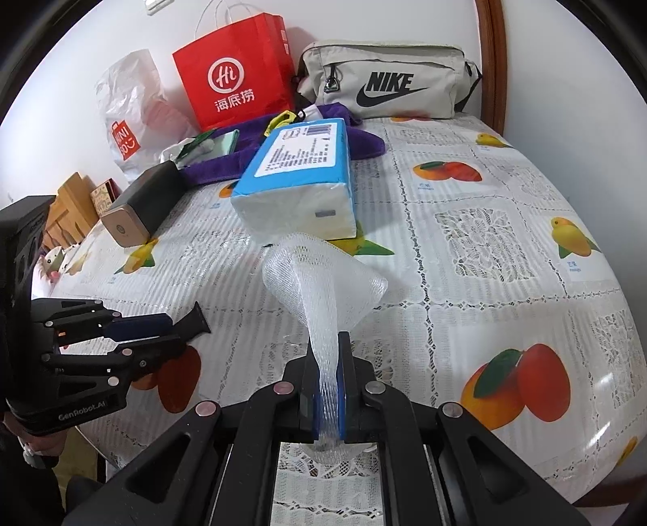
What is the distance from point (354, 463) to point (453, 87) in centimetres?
57.7

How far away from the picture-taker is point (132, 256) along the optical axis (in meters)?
0.253

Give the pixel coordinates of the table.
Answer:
(505, 242)

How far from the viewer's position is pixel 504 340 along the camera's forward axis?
122 millimetres

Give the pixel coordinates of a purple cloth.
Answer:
(243, 158)

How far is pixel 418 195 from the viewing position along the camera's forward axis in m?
0.226

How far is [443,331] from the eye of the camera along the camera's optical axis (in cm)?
13.5

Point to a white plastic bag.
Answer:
(129, 117)

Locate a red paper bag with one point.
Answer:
[238,68]

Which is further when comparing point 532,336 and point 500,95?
point 500,95

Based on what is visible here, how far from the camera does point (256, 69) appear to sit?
353 mm

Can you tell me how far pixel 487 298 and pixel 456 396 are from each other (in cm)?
7.0

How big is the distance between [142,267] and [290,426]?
27.2 cm

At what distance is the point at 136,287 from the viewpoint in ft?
0.690

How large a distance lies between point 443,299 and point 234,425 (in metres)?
0.138

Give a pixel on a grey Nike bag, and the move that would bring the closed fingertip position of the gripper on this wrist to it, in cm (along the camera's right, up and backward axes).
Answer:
(388, 81), offset (10.9, 39.7, -22.1)

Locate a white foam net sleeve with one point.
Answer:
[324,279]

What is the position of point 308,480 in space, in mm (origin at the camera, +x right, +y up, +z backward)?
(-10, -103, -94)

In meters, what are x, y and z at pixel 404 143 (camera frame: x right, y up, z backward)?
(0.110, 0.193, -0.315)

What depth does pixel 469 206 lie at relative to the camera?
8.03 inches

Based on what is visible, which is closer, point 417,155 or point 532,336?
point 532,336

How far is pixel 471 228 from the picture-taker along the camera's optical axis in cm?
18.5

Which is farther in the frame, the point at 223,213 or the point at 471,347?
the point at 223,213
